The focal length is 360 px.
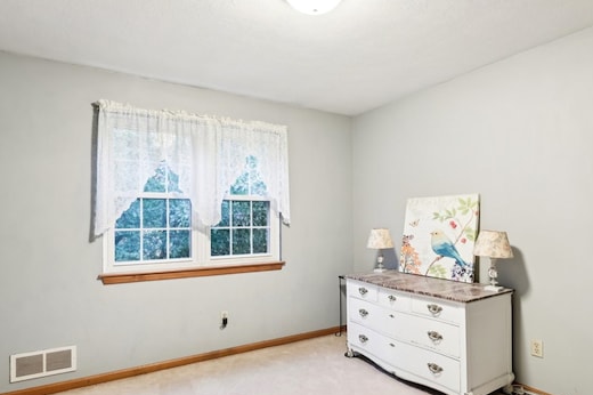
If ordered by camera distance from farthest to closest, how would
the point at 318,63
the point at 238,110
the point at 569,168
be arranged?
the point at 238,110 → the point at 318,63 → the point at 569,168

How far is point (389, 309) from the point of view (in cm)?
288

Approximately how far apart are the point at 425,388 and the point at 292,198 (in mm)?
2139

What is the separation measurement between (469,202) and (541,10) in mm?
1395

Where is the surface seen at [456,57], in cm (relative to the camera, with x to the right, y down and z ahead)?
(122, -105, 279)

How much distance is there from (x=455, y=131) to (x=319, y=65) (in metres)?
1.32

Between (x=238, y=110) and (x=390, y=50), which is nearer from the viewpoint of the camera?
(x=390, y=50)

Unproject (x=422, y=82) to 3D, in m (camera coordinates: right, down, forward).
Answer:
(1.13, -1.02, 3.29)

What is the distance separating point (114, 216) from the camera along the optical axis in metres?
2.85

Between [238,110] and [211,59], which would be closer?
[211,59]

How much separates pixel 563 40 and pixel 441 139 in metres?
1.06

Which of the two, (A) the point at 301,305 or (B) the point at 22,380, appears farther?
(A) the point at 301,305

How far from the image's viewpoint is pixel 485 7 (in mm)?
2147

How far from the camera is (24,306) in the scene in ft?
8.35

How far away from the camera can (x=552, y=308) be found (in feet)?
8.09

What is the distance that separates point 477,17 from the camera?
7.40 feet

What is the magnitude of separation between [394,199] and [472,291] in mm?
1373

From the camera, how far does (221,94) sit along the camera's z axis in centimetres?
347

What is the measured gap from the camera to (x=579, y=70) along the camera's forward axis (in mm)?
2434

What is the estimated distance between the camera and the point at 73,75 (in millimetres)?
2810

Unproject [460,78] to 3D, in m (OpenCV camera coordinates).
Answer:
(1.40, -1.01, 3.14)

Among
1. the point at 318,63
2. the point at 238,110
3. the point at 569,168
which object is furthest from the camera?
the point at 238,110

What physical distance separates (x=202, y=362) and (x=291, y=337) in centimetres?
97
